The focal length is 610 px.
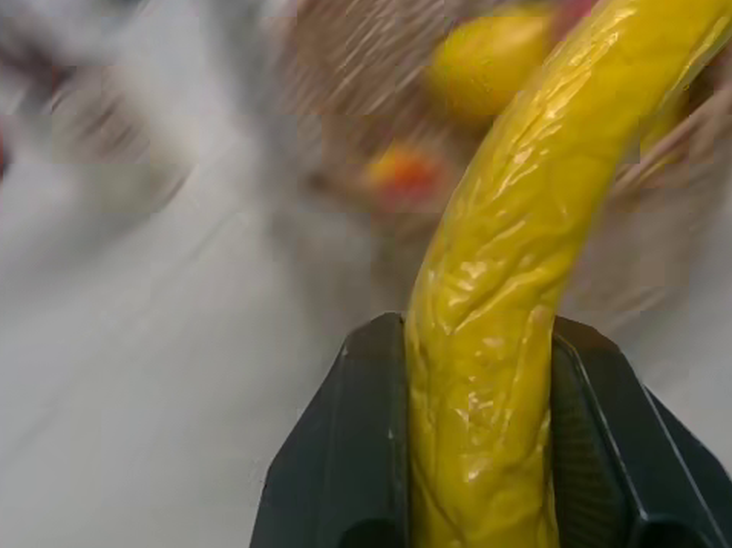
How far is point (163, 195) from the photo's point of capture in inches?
15.92

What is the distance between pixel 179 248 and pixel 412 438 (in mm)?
345

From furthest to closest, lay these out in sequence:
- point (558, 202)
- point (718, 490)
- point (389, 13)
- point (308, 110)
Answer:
point (389, 13)
point (308, 110)
point (558, 202)
point (718, 490)

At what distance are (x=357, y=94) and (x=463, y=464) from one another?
0.276 meters

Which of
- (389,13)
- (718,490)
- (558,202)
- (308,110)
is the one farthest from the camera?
(389,13)

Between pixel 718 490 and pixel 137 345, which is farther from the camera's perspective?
pixel 137 345

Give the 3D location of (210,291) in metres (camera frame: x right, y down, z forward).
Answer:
(-0.091, 0.011, 0.362)

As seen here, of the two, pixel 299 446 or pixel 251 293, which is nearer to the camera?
pixel 299 446

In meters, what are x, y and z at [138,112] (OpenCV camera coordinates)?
(-0.129, -0.092, 0.351)

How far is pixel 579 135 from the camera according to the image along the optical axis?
0.079 m

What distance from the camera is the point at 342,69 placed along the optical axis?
0.308 m

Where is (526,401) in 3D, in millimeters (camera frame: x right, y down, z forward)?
(19, 15, 70)

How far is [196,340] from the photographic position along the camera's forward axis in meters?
0.344

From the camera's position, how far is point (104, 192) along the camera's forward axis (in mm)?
406

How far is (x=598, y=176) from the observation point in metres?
0.080

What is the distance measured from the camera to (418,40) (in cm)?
32.2

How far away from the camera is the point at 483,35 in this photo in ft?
0.992

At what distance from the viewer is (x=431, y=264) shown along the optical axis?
8.2 centimetres

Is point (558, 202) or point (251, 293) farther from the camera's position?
point (251, 293)

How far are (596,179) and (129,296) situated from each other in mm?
352

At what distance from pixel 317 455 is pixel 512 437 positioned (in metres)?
0.023

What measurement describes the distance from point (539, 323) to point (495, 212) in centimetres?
1.6

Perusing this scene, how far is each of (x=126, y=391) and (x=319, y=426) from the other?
308 millimetres
